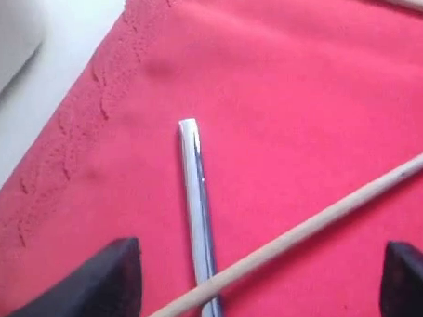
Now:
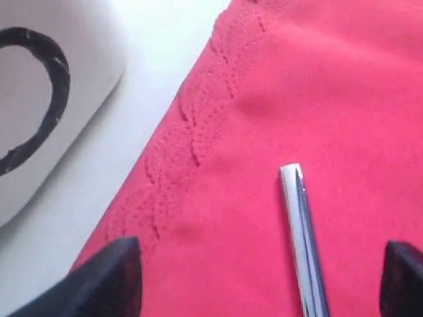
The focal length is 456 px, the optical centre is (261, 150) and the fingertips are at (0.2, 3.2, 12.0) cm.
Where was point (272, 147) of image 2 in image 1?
[173, 104]
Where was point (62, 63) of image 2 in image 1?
out of view
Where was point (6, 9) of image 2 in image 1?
out of view
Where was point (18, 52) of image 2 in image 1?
out of view
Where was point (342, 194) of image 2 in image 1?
[230, 143]
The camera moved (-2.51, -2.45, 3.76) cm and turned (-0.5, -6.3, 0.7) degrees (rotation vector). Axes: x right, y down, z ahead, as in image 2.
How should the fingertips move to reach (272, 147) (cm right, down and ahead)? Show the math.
Match in image 1: (173, 104)
Lens distortion: small
With the camera's turn undone = (173, 104) rotated by (0.5, 6.3, -0.7) degrees = (224, 101)
Parallax in x = 224 − 272 = -48 px
Pixels from centre = 224 − 261 = -37 px
Depth = (focal length × move right − pixels from centre × move ahead) ÷ parallax = (456 × (-2.51) − (-37) × 3.76) ÷ (-48) = (-1144.56 − (-139.12)) ÷ (-48) = -1005.44 ÷ (-48) = 20.9 cm
Right of the camera = (x − centre x) × depth ÷ focal length = (272 − 261) × 20.9 ÷ 456 = 0.5 cm
Down from the camera = (y − centre y) × depth ÷ focal length = (147 − 150) × 20.9 ÷ 456 = -0.1 cm
Offset = (right, down, depth) − fingertips = (0.5, -0.1, 20.9) − (0.2, 3.2, 12.0) = (0.3, -3.3, 8.9) cm
Would closing now pinch that exact spot? no
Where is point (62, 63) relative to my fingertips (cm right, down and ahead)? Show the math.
Match in image 1: out of view, so can't triangulate
Depth by eye ≈ 19.9 cm
Right of the camera = (x − centre x) × depth ÷ focal length = (62 − 261) × 19.9 ÷ 456 = -8.7 cm
Down from the camera = (y − centre y) × depth ÷ focal length = (63 − 150) × 19.9 ÷ 456 = -3.8 cm
Offset = (right, down, depth) − fingertips = (-8.7, -3.8, 19.9) − (0.2, 3.2, 12.0) = (-8.9, -7.0, 7.9) cm
Would closing now pinch that exact spot? no
